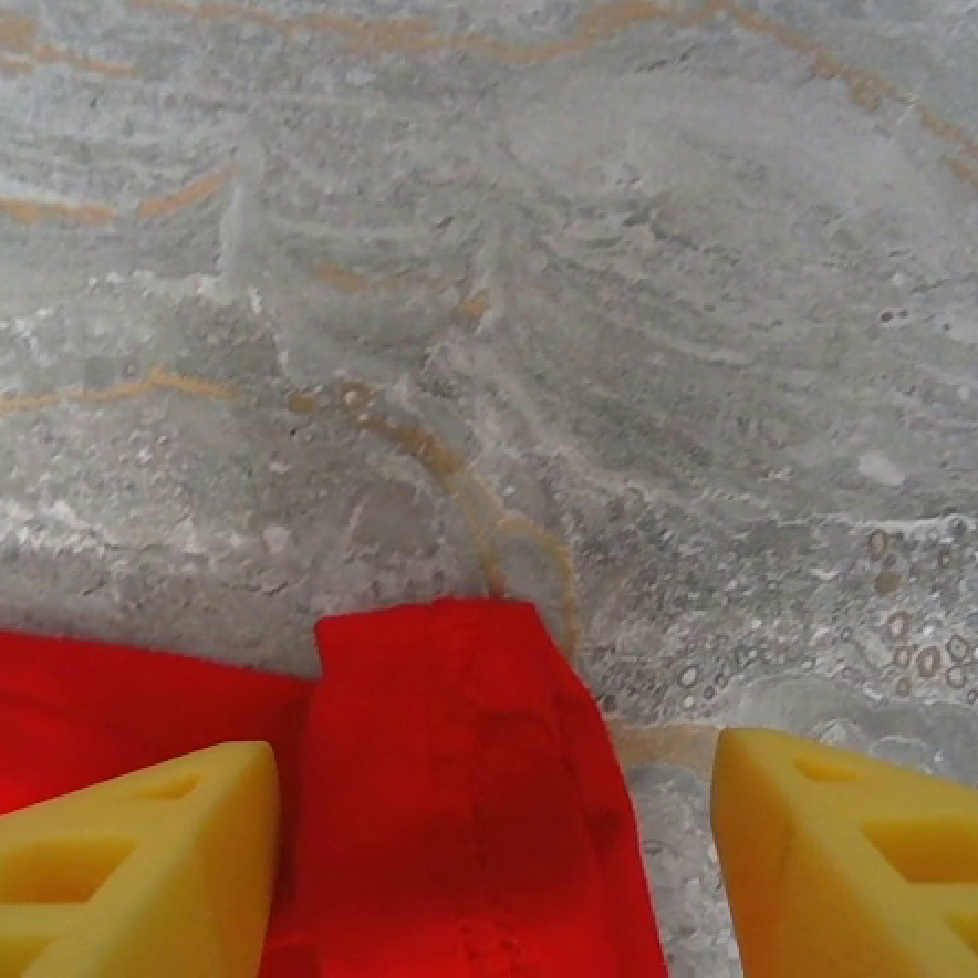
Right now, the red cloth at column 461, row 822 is 0.6 centimetres from the gripper tips.
